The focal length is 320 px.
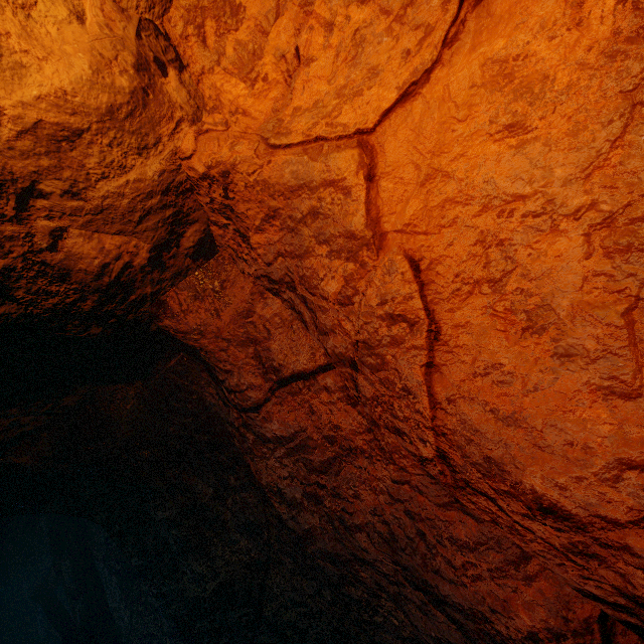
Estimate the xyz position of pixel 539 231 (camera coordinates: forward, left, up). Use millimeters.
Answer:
(1353, -915, 378)

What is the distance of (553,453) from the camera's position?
1304mm

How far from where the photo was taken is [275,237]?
2129mm

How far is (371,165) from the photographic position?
165cm

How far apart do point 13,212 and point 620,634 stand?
11.1ft

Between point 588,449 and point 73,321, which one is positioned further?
point 73,321

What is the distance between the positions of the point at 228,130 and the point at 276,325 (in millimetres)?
1283

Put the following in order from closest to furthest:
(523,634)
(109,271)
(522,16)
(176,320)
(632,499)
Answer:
(632,499) → (522,16) → (523,634) → (109,271) → (176,320)

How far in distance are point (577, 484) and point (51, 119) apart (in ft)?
8.96

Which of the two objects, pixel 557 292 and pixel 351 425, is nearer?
pixel 557 292

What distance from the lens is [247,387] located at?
254cm

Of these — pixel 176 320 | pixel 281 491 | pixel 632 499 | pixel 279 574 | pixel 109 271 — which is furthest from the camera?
pixel 279 574

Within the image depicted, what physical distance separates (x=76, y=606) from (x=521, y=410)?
6047 mm

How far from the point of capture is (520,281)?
1.41m

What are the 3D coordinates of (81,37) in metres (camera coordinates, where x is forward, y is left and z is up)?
(1.46, 1.09, 1.29)

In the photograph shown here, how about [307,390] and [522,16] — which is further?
[307,390]

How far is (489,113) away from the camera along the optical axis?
1399mm

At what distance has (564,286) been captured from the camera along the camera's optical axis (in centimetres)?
133

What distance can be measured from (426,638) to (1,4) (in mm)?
3880

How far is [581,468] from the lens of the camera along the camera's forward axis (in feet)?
4.10

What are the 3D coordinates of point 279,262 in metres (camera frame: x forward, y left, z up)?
(2.21, 0.29, 0.41)

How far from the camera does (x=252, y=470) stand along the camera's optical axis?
2854 mm

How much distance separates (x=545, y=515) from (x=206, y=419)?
8.96 ft
